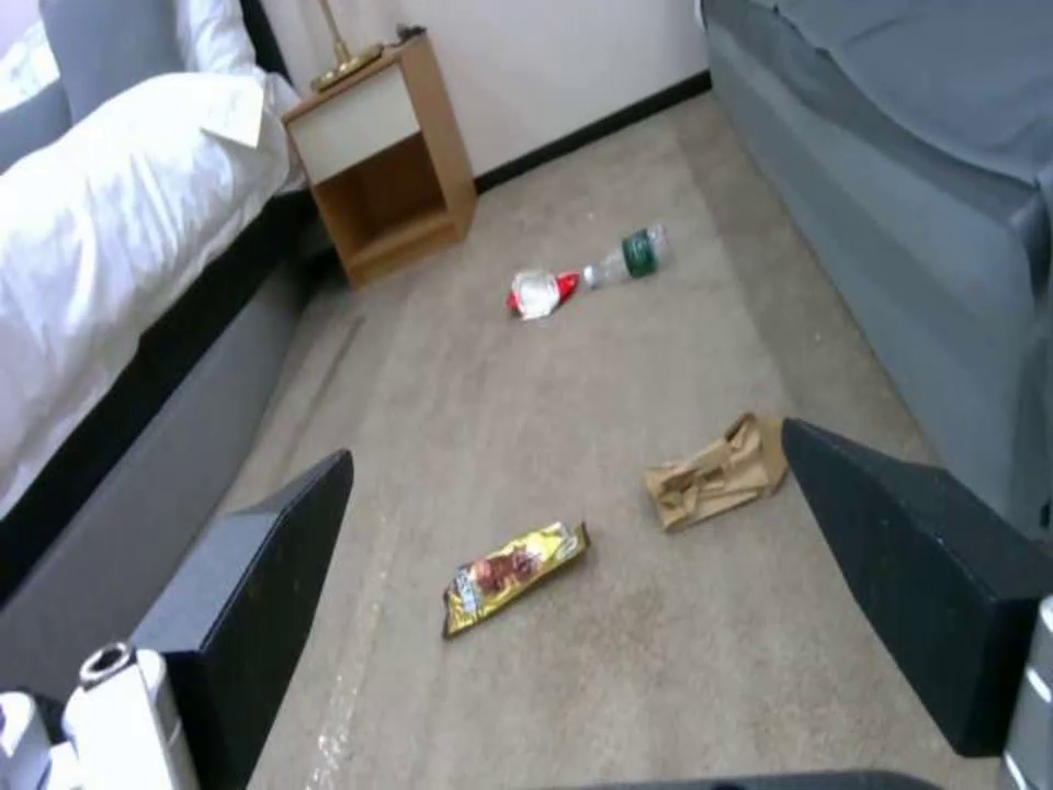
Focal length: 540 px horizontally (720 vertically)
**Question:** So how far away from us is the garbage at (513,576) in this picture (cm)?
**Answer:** 70cm

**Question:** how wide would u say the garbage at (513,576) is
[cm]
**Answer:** 7cm

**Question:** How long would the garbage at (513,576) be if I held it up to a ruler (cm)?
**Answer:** 20cm

